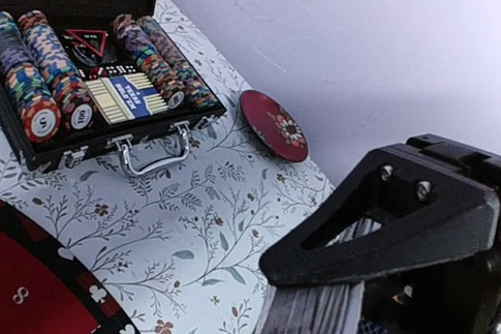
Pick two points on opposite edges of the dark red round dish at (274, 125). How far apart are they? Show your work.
Real size: about 15.7 cm
Edge pixels: (242, 94), (306, 157)
Size in pixels = sqrt((306 - 242)^2 + (157 - 94)^2) = 90 px
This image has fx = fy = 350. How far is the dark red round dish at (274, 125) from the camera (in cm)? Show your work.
Distance from the camera = focal length * real size / size in pixels = 350 * 15.7 / 90 = 61.1 cm
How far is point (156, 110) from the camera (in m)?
0.381
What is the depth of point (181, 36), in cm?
57.2
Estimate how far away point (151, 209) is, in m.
0.345
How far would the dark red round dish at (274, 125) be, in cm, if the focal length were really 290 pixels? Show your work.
Distance from the camera = focal length * real size / size in pixels = 290 * 15.7 / 90 = 50.6 cm
